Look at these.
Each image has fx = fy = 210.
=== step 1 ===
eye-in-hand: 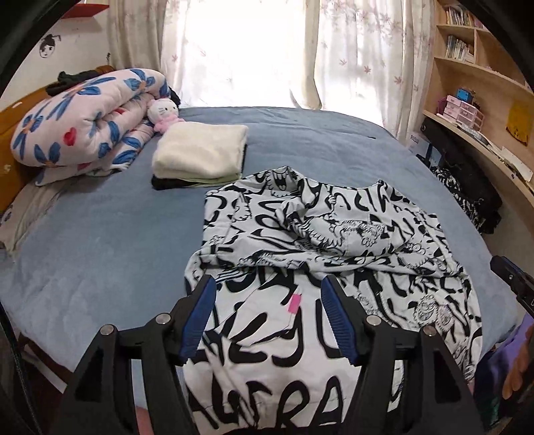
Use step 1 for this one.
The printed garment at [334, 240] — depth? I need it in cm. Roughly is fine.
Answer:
35 centimeters.
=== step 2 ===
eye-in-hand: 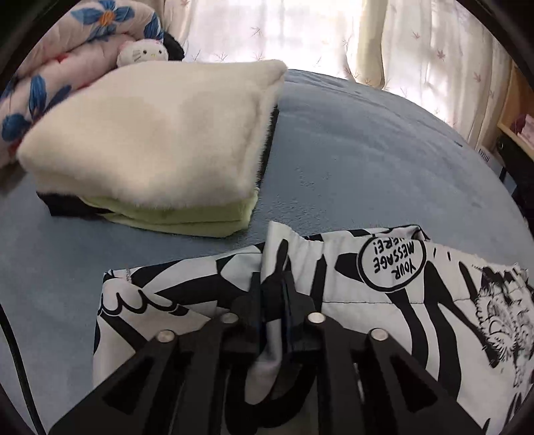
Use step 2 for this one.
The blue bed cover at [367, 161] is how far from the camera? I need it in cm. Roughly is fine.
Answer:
23 centimeters.
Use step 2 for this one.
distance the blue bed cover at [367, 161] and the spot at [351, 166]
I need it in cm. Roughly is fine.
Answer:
4 centimeters.
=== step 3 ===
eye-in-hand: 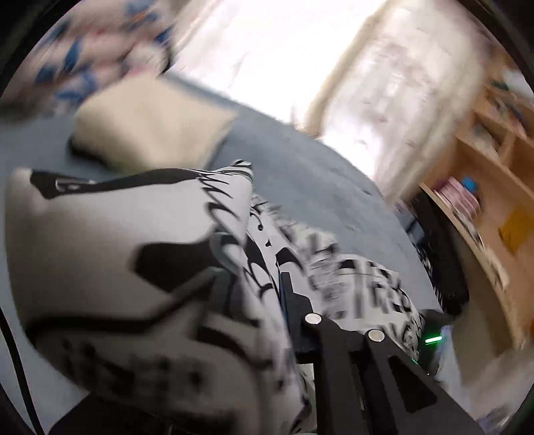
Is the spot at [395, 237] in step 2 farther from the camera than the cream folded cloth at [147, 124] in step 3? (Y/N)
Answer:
N.
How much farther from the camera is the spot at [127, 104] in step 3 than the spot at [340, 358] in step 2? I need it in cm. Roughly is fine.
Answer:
18 centimeters.
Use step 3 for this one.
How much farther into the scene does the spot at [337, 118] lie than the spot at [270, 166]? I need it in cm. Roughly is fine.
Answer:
52 centimeters.
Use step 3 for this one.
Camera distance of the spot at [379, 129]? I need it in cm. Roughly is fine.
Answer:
108 centimeters.
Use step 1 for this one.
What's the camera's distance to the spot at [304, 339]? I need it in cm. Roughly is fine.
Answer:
25 centimeters.
